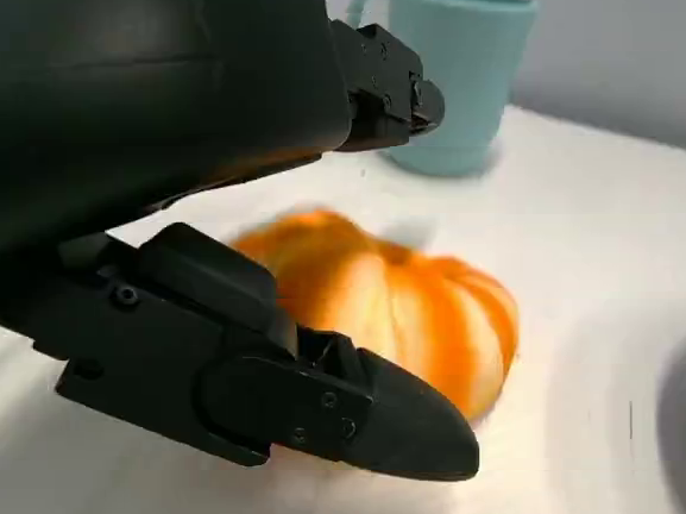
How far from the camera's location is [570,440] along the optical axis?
0.504 ft

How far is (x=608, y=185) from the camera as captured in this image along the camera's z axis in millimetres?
309

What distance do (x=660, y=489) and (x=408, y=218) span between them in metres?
0.165

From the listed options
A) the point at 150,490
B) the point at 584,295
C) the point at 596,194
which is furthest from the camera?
the point at 596,194

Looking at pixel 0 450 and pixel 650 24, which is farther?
pixel 650 24

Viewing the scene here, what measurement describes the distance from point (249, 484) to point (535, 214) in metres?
0.215

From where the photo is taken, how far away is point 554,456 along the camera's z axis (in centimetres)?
14.9

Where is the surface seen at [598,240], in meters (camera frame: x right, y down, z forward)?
(0.141, -0.009, 0.253)

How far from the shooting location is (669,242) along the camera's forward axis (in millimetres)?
255

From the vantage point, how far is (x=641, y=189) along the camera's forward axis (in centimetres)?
30.5

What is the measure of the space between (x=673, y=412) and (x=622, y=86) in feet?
1.009

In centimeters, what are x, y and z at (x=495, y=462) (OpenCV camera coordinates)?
(4.9, 6.6, 14.7)

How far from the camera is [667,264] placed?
0.238 metres

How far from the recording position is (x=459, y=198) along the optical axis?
283 mm

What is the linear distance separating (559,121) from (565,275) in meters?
0.227

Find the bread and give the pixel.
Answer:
(388, 302)

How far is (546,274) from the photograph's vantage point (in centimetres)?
22.6

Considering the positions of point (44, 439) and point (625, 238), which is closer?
point (44, 439)
